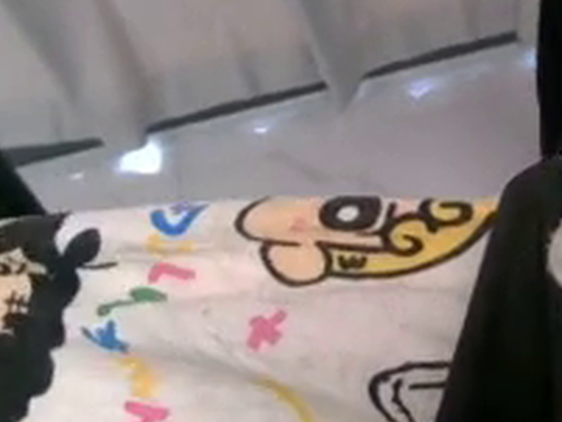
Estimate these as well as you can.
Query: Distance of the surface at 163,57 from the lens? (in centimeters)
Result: The depth of the surface at 163,57 is 169 centimeters.
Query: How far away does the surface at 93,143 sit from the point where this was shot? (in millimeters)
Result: The depth of the surface at 93,143 is 1778 millimeters.
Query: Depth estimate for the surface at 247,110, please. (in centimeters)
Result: The z-distance from the camera to the surface at 247,110 is 176 centimeters.
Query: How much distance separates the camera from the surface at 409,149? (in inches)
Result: The surface at 409,149 has a depth from the camera of 64 inches.
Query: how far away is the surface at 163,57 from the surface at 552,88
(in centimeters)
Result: A string stretched from the surface at 552,88 to the surface at 163,57 would measure 94 centimeters.
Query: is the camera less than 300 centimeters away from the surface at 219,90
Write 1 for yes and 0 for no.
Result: 1
